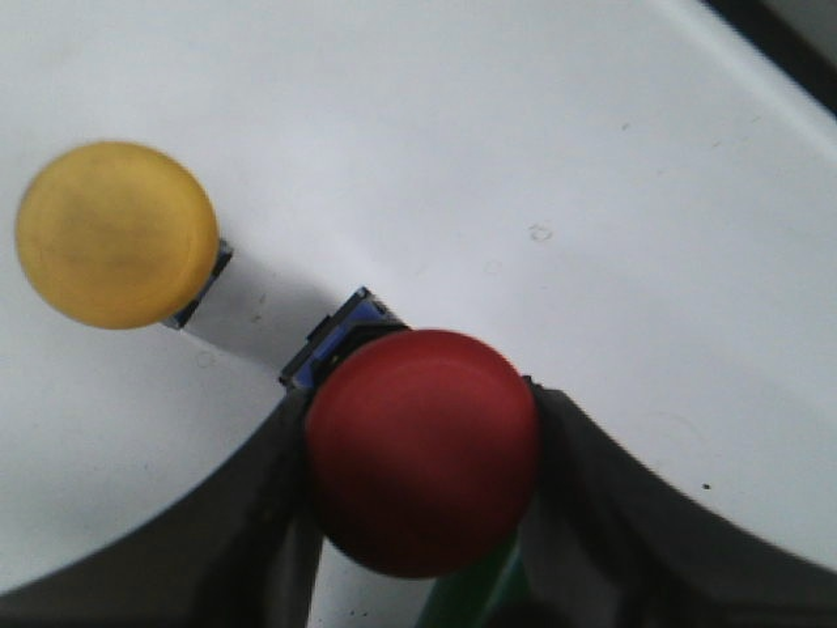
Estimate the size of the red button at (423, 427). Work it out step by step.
Physical span ~ 3.9 cm
Edge pixels: (423, 331), (423, 576)
Apparent span = 576 - 331 = 245 px
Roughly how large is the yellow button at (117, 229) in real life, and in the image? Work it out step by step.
Physical span ~ 3.8 cm
Edge pixels: (117, 143), (117, 327)
Apparent span = 327 - 143 = 184 px
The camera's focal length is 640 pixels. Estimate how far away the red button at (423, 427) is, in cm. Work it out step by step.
Distance from the camera = focal length * physical span / apparent span = 640 * 3.9 / 245 = 10.2 cm
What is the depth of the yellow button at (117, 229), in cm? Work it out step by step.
Distance from the camera = focal length * physical span / apparent span = 640 * 3.8 / 184 = 13.2 cm
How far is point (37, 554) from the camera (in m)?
0.19
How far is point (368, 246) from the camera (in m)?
0.23
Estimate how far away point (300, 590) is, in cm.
10.1
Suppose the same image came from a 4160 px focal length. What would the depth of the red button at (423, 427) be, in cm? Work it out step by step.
Distance from the camera = focal length * physical span / apparent span = 4160 * 3.9 / 245 = 66.2 cm
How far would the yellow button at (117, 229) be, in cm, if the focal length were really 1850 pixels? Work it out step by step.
Distance from the camera = focal length * physical span / apparent span = 1850 * 3.8 / 184 = 38.2 cm
